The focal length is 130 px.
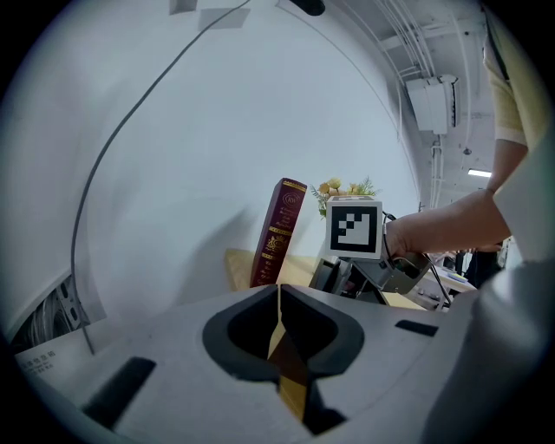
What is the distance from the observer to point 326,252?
146 mm

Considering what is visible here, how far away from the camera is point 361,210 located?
0.130 meters

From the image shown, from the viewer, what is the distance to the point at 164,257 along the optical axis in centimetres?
30.0

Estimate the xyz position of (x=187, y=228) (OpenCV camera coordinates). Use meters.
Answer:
(-0.250, 0.018, 0.323)

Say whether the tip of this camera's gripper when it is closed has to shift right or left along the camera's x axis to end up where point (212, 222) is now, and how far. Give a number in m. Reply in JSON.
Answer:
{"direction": "left", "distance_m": 0.196}

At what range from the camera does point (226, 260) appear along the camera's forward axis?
33.5 centimetres

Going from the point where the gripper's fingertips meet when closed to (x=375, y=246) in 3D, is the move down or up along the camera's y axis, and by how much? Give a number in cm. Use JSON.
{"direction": "up", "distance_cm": 2.7}

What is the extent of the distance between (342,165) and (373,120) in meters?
0.469

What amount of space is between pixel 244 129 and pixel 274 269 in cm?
39.8

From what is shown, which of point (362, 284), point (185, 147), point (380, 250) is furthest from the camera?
point (185, 147)

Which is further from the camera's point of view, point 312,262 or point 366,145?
point 366,145

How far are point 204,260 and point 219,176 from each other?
0.252 m

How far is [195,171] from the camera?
30.8 centimetres

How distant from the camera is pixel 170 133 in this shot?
0.824ft

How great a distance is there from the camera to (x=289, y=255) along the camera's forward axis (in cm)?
50.8

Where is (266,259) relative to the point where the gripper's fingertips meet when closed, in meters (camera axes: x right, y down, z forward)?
(-0.027, 0.010, 0.104)

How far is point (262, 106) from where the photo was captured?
1.153 feet

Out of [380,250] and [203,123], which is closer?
[380,250]

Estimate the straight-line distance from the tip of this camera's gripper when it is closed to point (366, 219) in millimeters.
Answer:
106

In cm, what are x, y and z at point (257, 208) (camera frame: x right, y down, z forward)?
(-6.2, -4.2, 40.6)

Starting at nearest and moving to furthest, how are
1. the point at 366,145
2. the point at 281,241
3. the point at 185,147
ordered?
the point at 281,241 < the point at 185,147 < the point at 366,145

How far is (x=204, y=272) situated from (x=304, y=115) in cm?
66.8

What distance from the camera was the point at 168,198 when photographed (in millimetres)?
286

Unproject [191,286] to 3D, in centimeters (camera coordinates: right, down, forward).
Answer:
(-27.5, 20.6, 34.7)

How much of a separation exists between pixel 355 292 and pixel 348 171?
583 millimetres

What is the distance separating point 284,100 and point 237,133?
0.237 metres
